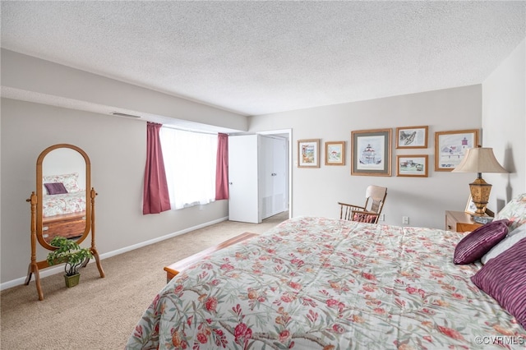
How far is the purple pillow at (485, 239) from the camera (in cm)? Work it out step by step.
Edge pixels: (454, 263), (505, 219)
Actual size ≈ 39.4 cm
Size in pixels = √((505 - 454)² + (263 - 219)²) = 67 px
Focal length ≈ 240 px
Distance = focal length · actual size / size in pixels = 240 · 39.4 / 67 = 141.1 cm
